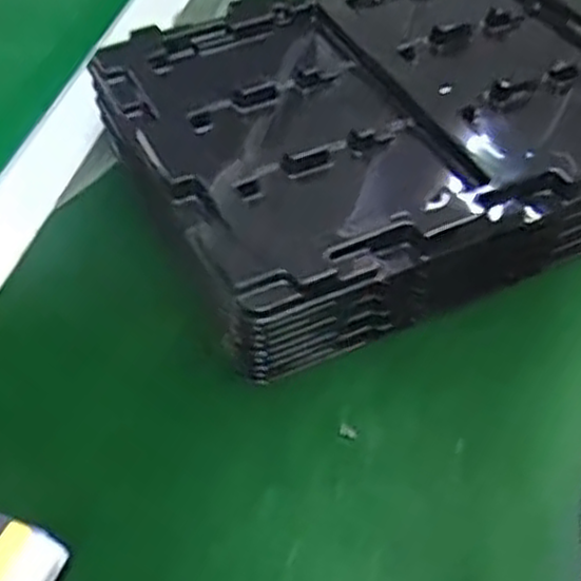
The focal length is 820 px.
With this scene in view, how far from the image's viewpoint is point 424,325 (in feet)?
1.259

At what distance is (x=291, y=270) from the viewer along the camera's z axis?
1.130 feet

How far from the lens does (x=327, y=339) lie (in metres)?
0.370

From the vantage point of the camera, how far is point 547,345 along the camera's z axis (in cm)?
40.6

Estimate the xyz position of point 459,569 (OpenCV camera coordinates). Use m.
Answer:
(0.065, 0.107, 0.308)

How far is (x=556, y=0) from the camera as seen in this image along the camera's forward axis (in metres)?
0.465

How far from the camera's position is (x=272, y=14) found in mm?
470

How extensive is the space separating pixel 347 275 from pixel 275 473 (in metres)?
0.088

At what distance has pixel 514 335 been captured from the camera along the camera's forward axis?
0.401 meters

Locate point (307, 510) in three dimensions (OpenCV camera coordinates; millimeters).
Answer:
(7, 88, 322)

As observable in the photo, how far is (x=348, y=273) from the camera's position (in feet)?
1.128

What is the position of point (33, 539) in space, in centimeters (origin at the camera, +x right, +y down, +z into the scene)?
(-9.5, 9.2, 29.5)

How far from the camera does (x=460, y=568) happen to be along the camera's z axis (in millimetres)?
308
